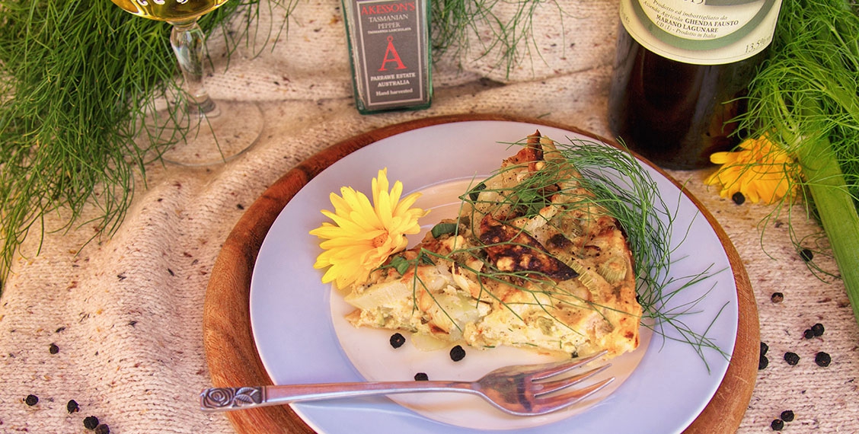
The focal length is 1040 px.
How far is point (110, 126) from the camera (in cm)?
61.8
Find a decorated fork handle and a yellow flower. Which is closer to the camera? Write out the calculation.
Decorated fork handle: at (314, 394), depth ≈ 46.1 cm
Yellow flower: at (365, 231), depth ≈ 51.6 cm
Compare the depths: 46.1 < 51.6
Closer: decorated fork handle
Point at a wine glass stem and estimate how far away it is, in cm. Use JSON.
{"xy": [192, 64], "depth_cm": 61.3}
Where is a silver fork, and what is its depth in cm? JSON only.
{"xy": [492, 386], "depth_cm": 48.0}
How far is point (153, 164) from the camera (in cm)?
63.9
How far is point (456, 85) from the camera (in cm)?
69.3
